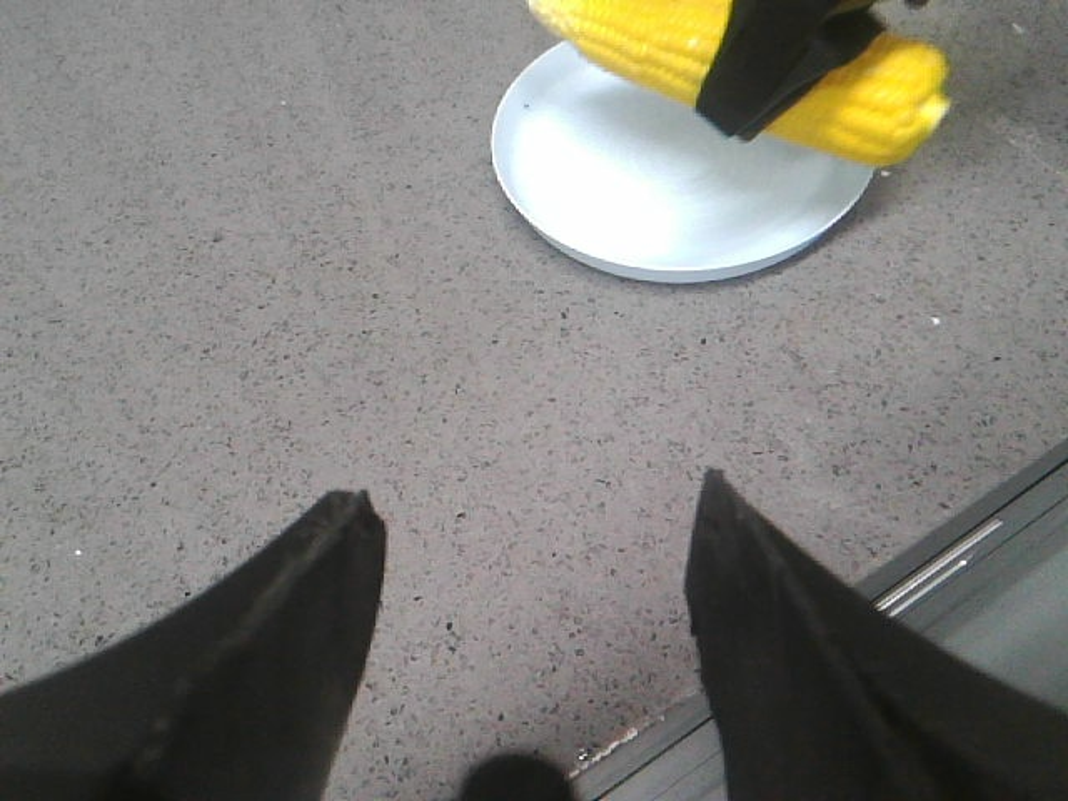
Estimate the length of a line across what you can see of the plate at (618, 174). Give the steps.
True size ≈ 16.6 cm
Edges: (495, 120), (803, 247)
Size in pixels = sqrt((803 - 495)^2 + (247 - 120)^2) = 333 px
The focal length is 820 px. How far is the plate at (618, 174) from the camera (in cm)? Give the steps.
Depth = focal length * true size / size in pixels = 820 * 16.6 / 333 = 40.9 cm
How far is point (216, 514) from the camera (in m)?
0.323
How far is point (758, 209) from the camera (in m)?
0.381
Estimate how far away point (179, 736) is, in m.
0.066
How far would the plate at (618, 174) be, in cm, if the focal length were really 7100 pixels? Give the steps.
Depth = focal length * true size / size in pixels = 7100 * 16.6 / 333 = 353.9 cm
